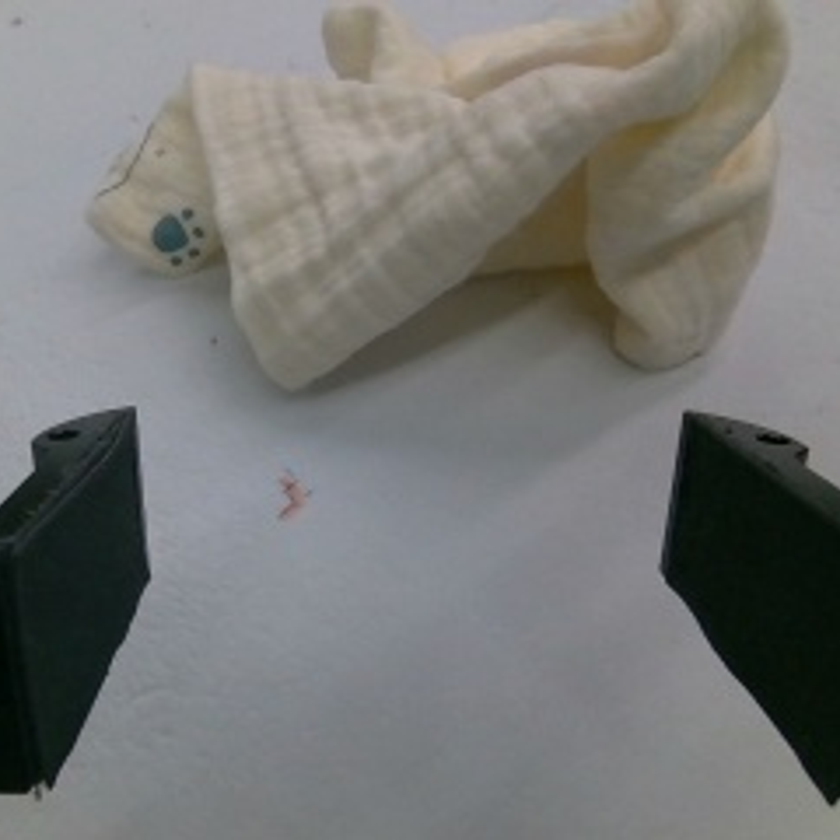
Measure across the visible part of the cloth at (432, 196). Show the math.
True span ≈ 17.3 cm
Opposite edges: (96, 196), (771, 196)
Apparent span = 771 - 96 = 675 px
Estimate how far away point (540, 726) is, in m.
0.143
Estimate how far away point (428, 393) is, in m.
0.193
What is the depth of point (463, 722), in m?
0.144
